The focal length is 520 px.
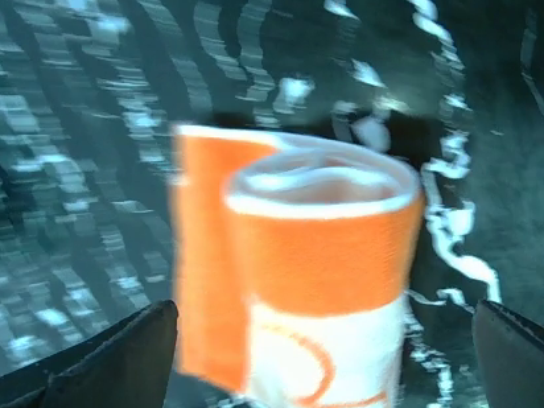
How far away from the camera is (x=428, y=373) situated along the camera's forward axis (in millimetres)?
298

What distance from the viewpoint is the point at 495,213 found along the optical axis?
244 mm

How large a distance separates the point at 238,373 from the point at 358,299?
0.16 meters

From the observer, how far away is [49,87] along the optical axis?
1.235ft

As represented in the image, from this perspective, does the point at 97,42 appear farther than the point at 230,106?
Yes

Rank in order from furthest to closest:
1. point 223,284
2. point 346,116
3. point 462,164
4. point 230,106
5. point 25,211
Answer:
point 25,211 → point 223,284 → point 230,106 → point 346,116 → point 462,164

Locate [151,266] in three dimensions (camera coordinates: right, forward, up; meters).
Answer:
(-0.088, 0.392, -0.046)

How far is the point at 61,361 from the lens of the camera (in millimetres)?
102

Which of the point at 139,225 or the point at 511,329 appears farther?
the point at 139,225

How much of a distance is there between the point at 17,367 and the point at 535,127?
561 millimetres

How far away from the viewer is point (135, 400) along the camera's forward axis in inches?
4.68

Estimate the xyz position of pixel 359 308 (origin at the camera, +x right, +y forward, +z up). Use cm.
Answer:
(3.8, 22.2, -4.6)

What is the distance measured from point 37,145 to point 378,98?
0.27 metres

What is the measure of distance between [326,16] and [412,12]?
0.04 metres

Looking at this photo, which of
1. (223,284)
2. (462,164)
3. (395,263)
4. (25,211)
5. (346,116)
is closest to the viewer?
(395,263)

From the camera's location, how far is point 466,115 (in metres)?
0.24

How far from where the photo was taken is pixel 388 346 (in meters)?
0.24

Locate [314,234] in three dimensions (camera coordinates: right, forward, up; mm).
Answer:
(18, 210, -12)

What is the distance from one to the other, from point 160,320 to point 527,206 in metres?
0.18

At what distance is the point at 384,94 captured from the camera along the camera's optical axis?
25.3cm

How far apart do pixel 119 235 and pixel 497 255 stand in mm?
270

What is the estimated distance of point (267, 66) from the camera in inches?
11.11

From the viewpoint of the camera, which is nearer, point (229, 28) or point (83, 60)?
point (229, 28)
